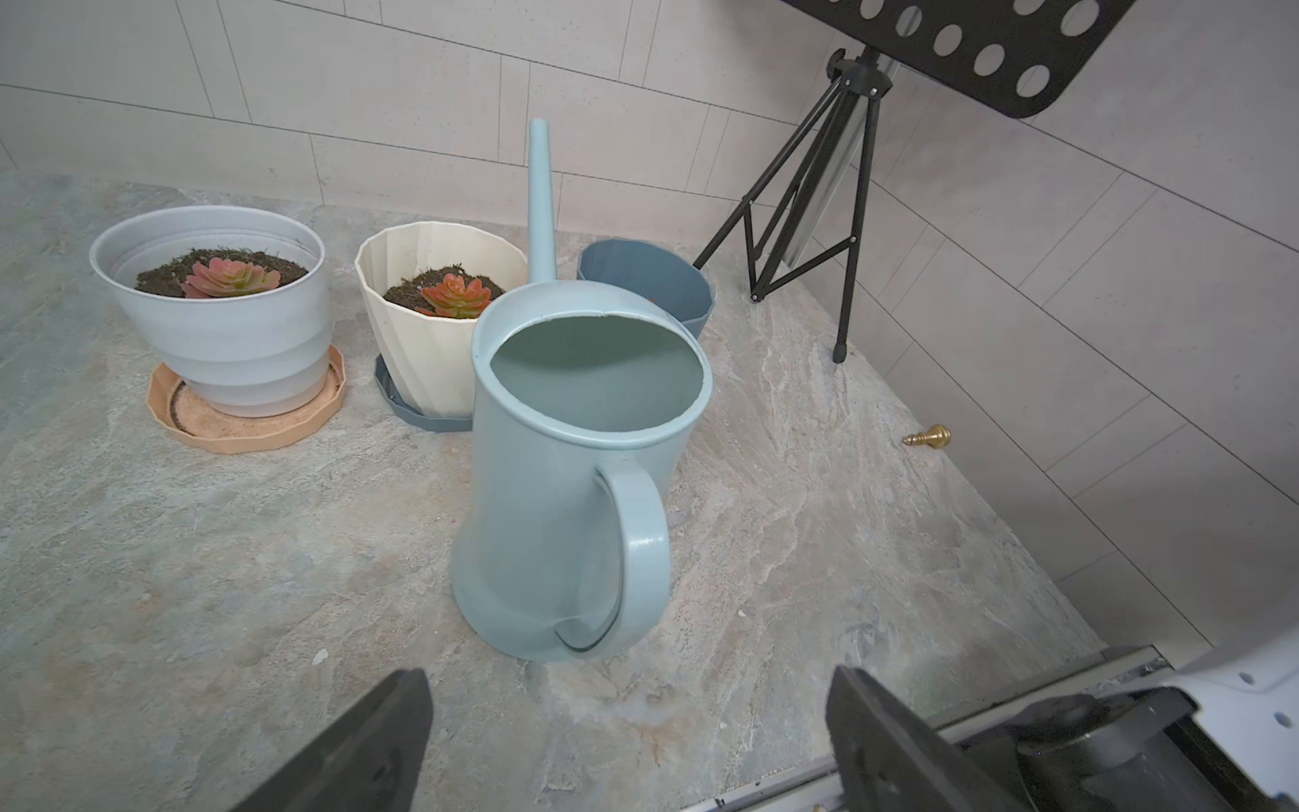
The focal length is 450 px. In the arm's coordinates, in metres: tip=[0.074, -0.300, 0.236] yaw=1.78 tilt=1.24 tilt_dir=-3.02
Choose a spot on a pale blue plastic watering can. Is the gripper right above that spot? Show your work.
Pale blue plastic watering can: at (593, 461)
Where the gripper would land: (529, 809)
Gap right in the picture ≈ -0.005 m (measured parallel to the ground, though from here the point appears right of the landing spot)
Gap up in the picture ≈ 0.090 m
Picture right, in the arm's axes = (cos(yaw), sin(yaw)) = (cos(1.78), sin(1.78)) = (-0.208, 0.978)
Picture up, in the arm's axes = (-sin(yaw), cos(yaw)) = (-0.978, -0.208)
Move = gap right × picture right + gap up × picture up = -0.005 × (-0.208, 0.978) + 0.090 × (-0.978, -0.208) = (-0.087, -0.024) m
Goal = tip + move = (0.074, -0.300) + (-0.087, -0.024) = (-0.013, -0.324) m
Distance to move = √((-0.087)² + (-0.024)²) = 0.090 m
Lined up (within 0.02 m)? 0.090 ≥ 0.02, so no
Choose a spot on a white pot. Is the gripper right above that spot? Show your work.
White pot: at (245, 348)
Where the gripper would land: (529, 809)
Gap right in the picture ≈ -0.235 m
Gap up in the picture ≈ 0.222 m
Picture right, in the arm's axes = (cos(yaw), sin(yaw)) = (cos(1.78), sin(1.78)) = (-0.208, 0.978)
Picture up, in the arm's axes = (-sin(yaw), cos(yaw)) = (-0.978, -0.208)
Move = gap right × picture right + gap up × picture up = -0.235 × (-0.208, 0.978) + 0.222 × (-0.978, -0.208) = (-0.168, -0.276) m
Goal = tip + move = (0.074, -0.300) + (-0.168, -0.276) = (-0.094, -0.576) m
Distance to move = √((-0.168)² + (-0.276)²) = 0.323 m
Lined up (within 0.02 m)? 0.323 ≥ 0.02, so no
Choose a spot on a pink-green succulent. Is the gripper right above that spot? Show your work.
Pink-green succulent: at (227, 277)
Where the gripper would land: (529, 809)
Gap right in the picture ≈ -0.267 m
Gap up in the picture ≈ 0.268 m
Picture right, in the arm's axes = (cos(yaw), sin(yaw)) = (cos(1.78), sin(1.78)) = (-0.208, 0.978)
Picture up, in the arm's axes = (-sin(yaw), cos(yaw)) = (-0.978, -0.208)
Move = gap right × picture right + gap up × picture up = -0.267 × (-0.208, 0.978) + 0.268 × (-0.978, -0.208) = (-0.207, -0.317) m
Goal = tip + move = (0.074, -0.300) + (-0.207, -0.317) = (-0.133, -0.617) m
Distance to move = √((-0.207)² + (-0.317)²) = 0.379 m
Lined up (within 0.02 m)? 0.379 ≥ 0.02, so no
